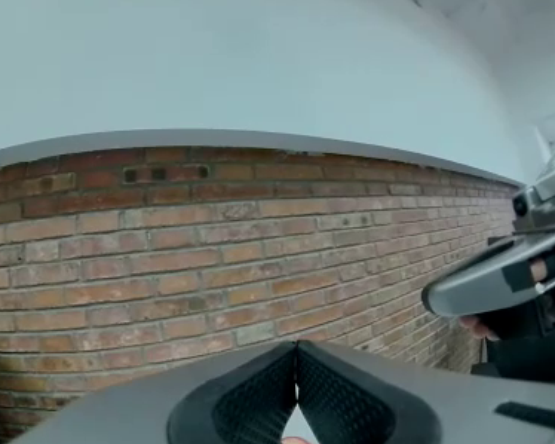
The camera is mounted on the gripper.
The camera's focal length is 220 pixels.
Q1. Check whether the distance from the camera to the point at 442,226 is below 200cm.
A1. Yep

Q2. camera distance: the point at 245,287 less than the point at 414,290?
A2. Yep

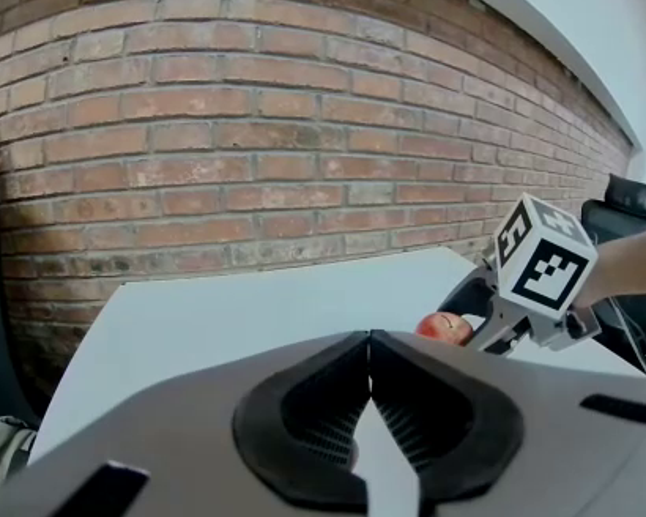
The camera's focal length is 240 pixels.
Q3. Check whether the distance from the camera to the apple at 440,327 is below 10cm.
A3. Nope

Q4. camera distance: the point at 197,167 less than the point at 281,212?
A4. Yep

